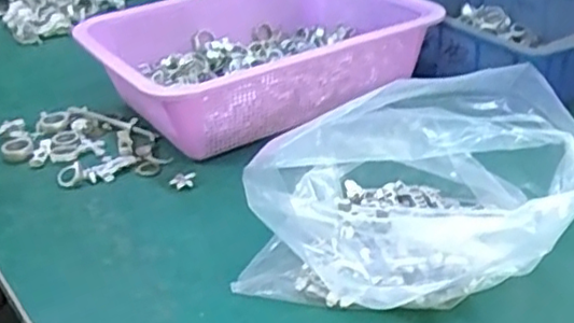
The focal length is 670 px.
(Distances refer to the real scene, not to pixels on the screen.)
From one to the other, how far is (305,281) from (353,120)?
4.12 inches

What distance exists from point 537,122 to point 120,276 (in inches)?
11.00

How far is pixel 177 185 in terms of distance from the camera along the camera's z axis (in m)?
0.532

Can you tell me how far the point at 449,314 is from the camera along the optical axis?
39.3 cm

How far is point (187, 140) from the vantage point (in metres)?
0.547

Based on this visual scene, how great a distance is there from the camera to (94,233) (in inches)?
19.38

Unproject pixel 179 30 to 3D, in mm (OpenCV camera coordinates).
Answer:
(-111, -136, 700)

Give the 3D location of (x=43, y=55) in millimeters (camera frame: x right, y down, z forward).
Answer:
(-303, -132, 850)

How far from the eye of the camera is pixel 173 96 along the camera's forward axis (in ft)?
1.657

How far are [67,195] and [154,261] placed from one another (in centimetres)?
12.3

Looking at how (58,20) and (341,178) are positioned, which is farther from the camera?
(58,20)

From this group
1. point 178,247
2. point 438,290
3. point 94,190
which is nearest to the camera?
point 438,290

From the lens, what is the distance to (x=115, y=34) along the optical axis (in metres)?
0.665

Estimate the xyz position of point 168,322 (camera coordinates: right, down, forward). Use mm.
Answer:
(-71, 97, 407)

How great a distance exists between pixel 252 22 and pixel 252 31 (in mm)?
10

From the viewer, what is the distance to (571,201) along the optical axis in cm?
33.0

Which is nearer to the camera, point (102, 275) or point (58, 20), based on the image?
point (102, 275)

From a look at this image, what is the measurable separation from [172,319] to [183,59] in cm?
29.4

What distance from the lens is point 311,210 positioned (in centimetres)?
37.2

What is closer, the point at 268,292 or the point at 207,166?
the point at 268,292

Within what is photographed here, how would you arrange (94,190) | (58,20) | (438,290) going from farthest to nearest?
1. (58,20)
2. (94,190)
3. (438,290)

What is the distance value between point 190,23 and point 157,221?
0.278 metres

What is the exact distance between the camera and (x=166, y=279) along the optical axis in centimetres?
44.4
